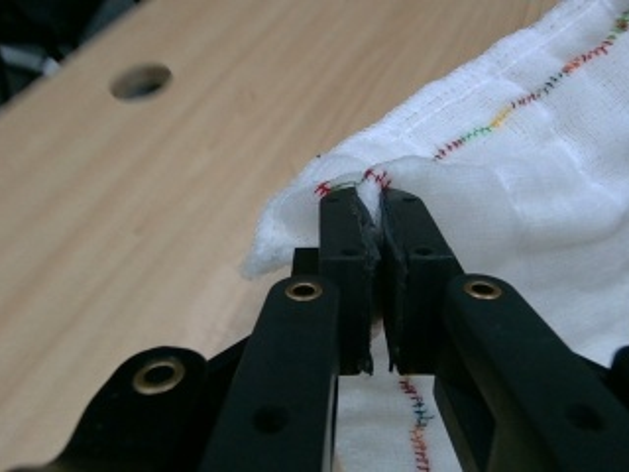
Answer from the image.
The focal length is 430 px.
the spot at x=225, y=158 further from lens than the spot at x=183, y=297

Yes

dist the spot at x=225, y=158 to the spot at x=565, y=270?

Roughly 21.6 cm

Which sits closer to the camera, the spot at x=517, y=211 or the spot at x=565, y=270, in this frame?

The spot at x=517, y=211

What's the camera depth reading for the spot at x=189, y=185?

Roughly 27.9 cm

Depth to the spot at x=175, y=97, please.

Roughly 33.7 cm

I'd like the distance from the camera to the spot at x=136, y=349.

Roughly 21.7 cm

